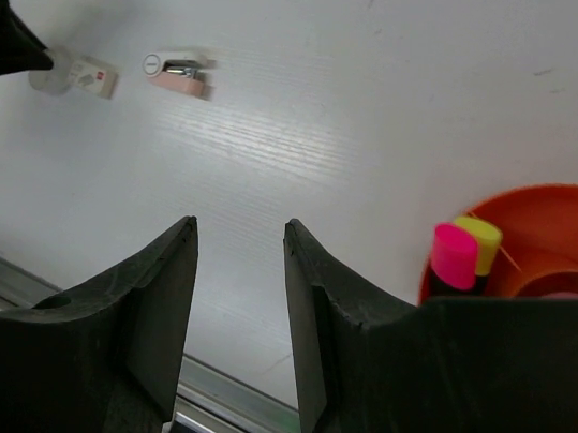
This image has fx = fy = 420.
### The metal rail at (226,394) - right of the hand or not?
No

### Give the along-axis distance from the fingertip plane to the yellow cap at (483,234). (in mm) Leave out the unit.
44

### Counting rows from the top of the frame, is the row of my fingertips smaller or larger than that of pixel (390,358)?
Smaller

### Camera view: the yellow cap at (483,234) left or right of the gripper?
right

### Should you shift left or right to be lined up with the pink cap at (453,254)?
right

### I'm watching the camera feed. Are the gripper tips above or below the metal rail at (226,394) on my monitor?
Above

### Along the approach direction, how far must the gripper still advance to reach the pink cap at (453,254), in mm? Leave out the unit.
33

